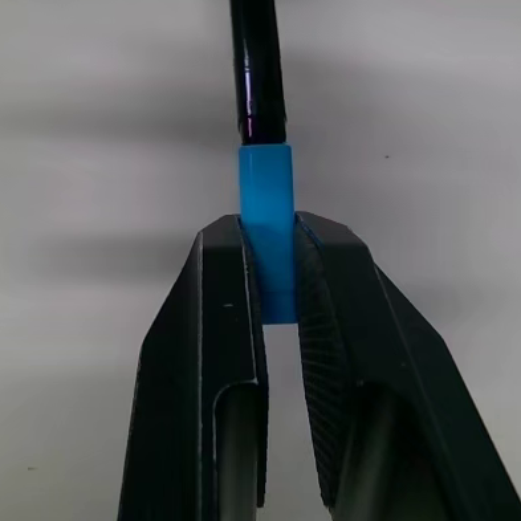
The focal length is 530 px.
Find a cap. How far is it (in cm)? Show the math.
Location: (267, 220)
Edge pixels: (266, 145), (268, 322)
Size in the image = sqrt((268 - 266)^2 + (322 - 145)^2) = 177 px
Physical size ≈ 3.1 cm
Distance = focal length * physical size / size in the image = 530 * 3.1 / 177 = 9.3 cm
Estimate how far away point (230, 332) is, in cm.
6.5
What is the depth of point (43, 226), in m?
0.154
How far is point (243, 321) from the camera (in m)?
0.067
